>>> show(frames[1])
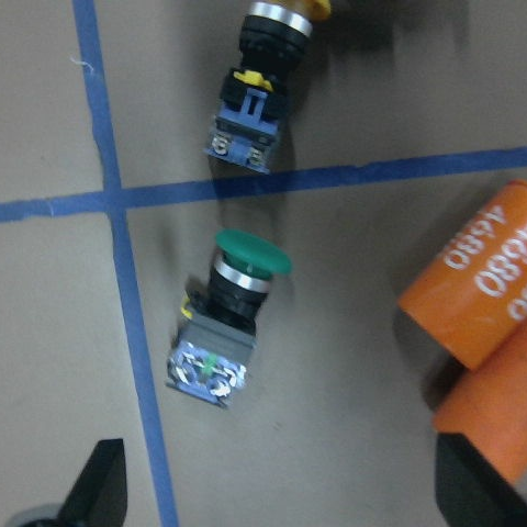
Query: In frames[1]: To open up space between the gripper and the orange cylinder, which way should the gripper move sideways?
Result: left
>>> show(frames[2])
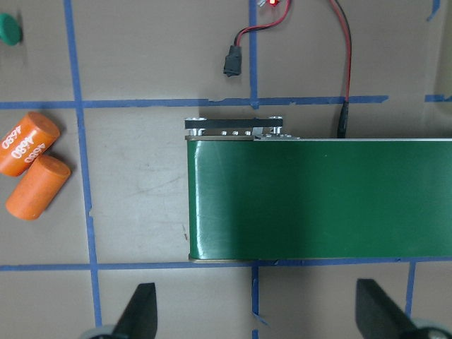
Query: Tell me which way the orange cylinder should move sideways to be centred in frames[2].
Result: right
